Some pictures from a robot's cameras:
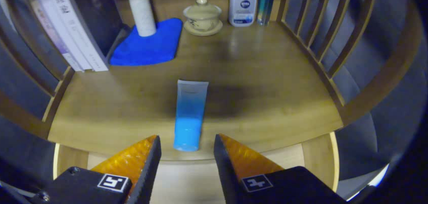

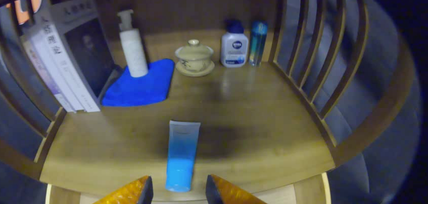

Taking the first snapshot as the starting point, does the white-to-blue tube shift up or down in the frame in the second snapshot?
Down
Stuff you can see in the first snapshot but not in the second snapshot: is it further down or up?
Down
